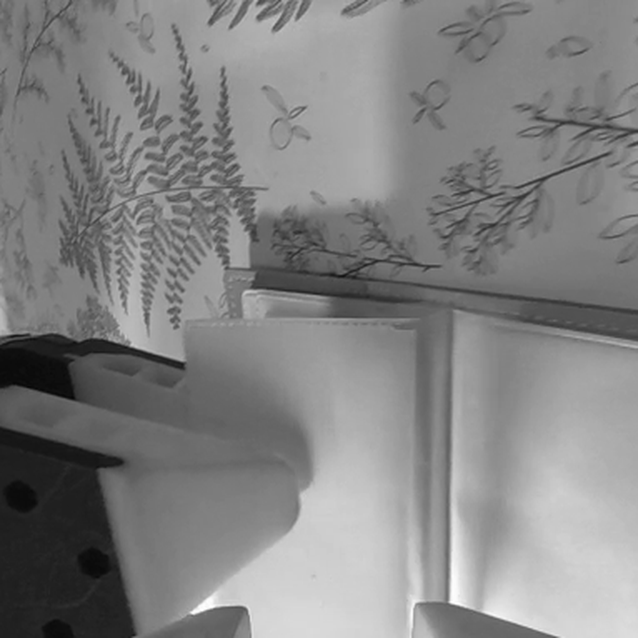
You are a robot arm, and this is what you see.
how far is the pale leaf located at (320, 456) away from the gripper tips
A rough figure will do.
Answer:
About 0.06 m.
